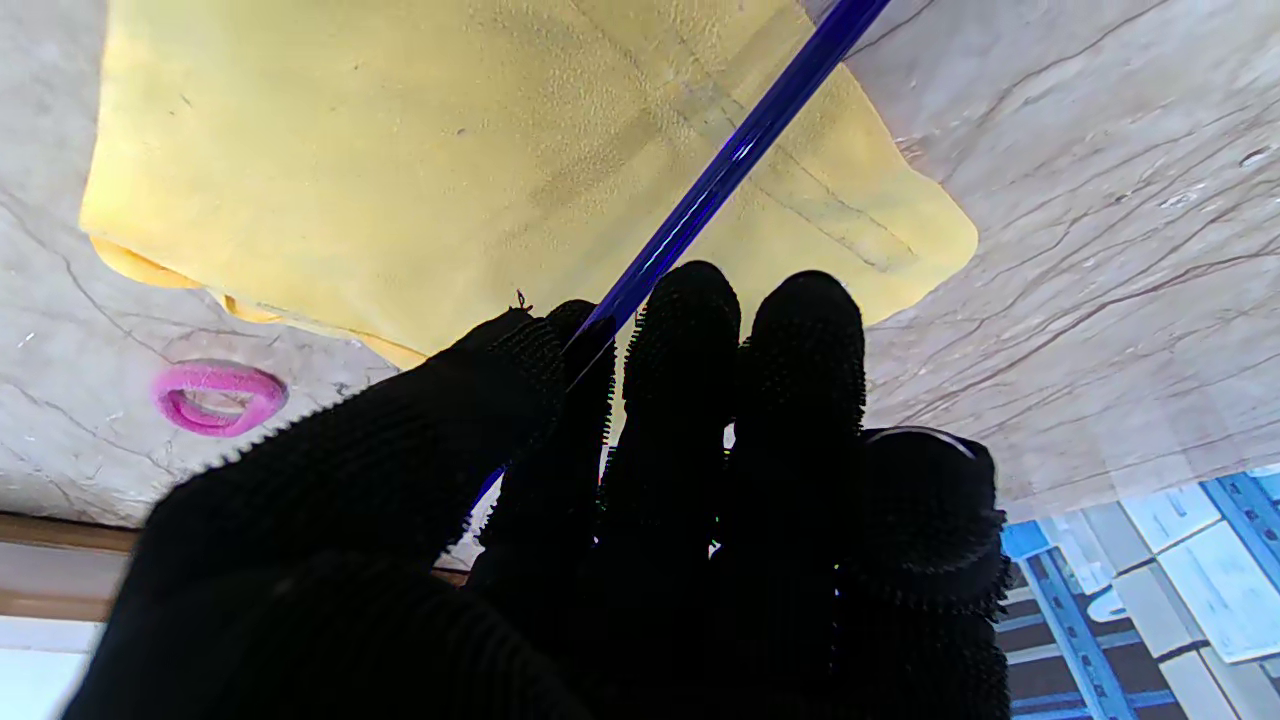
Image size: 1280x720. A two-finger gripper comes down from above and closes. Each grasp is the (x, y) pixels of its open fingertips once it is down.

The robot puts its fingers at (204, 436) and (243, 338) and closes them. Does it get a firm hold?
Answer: Yes

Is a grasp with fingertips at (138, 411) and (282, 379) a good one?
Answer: No

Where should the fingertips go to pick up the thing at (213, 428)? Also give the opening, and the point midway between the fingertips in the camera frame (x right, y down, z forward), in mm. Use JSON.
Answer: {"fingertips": [[168, 323], [267, 445]], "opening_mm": 73, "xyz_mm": [-129, 5, 175]}

